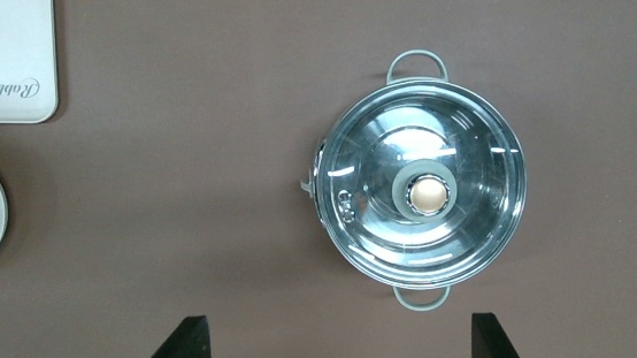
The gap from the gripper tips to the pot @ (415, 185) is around 31.3 cm.
